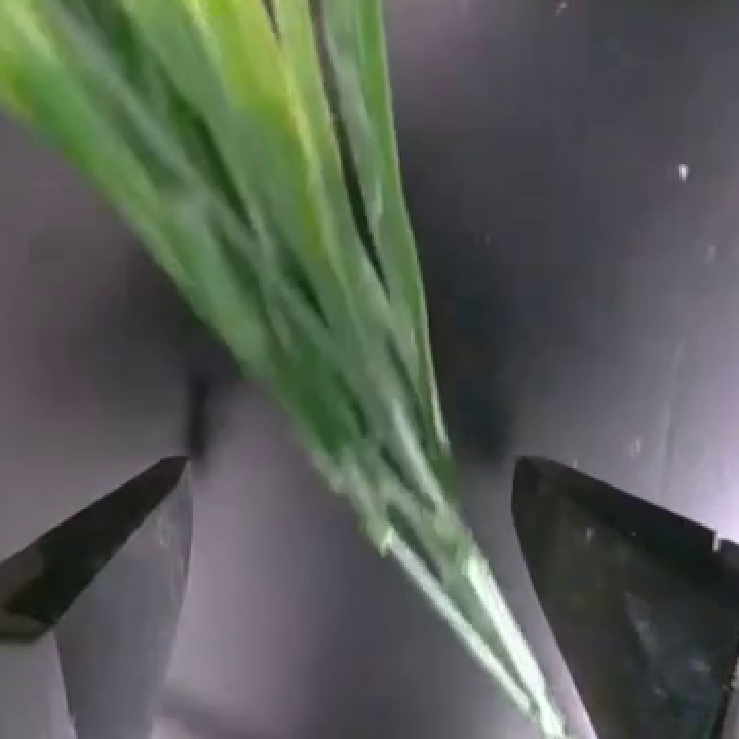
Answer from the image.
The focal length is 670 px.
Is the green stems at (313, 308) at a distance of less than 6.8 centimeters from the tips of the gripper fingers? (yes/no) yes
